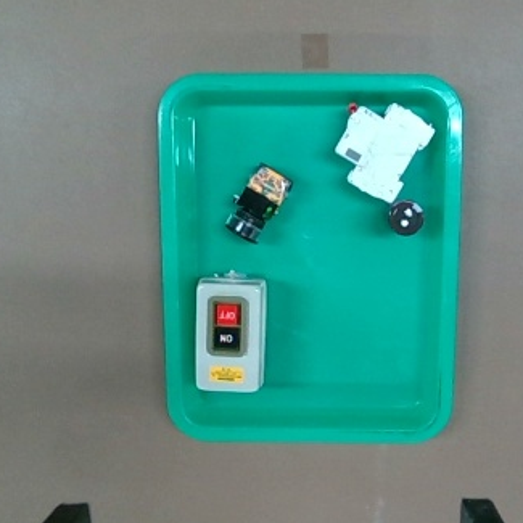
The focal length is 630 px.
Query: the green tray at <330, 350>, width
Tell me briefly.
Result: Around 26.4 centimetres across.
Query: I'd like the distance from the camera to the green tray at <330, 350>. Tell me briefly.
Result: Roughly 59.4 centimetres from the viewpoint.
